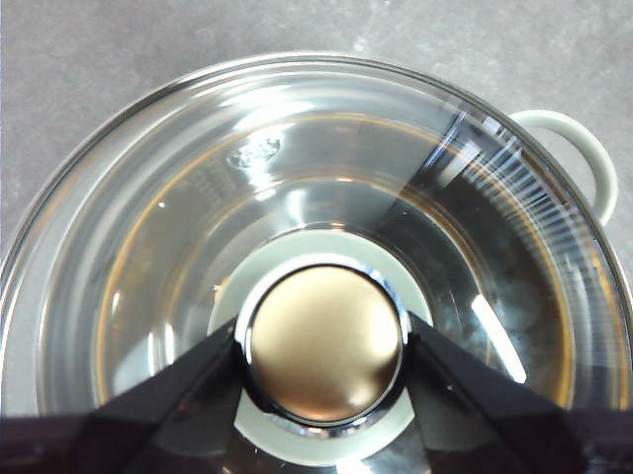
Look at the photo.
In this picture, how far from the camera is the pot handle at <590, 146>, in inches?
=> 8.9in from the camera.
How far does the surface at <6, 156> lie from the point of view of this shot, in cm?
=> It's roughly 35.3cm from the lens.
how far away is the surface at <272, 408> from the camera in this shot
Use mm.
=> Roughly 106mm from the viewpoint.
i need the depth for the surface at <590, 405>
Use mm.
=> It's roughly 161mm from the lens.
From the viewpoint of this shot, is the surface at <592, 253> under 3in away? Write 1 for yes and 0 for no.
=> 0
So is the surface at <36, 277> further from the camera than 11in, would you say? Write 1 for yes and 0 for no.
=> 0
